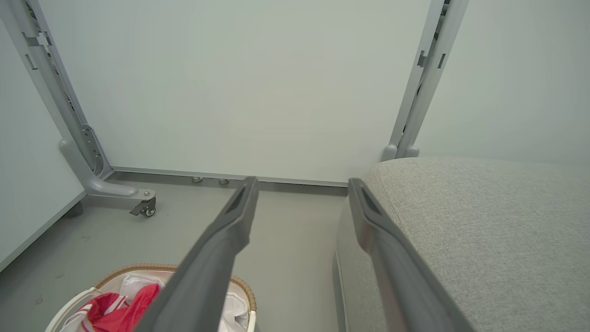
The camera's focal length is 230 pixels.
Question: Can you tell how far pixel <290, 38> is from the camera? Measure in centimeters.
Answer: 55.8 cm

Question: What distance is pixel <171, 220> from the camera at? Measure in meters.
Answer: 0.712 m

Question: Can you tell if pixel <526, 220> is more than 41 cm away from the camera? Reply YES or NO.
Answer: NO

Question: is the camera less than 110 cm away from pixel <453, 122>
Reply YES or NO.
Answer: YES

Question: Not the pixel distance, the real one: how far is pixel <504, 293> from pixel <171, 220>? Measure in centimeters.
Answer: 78.1 cm

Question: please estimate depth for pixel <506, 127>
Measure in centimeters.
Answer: 65.4 cm

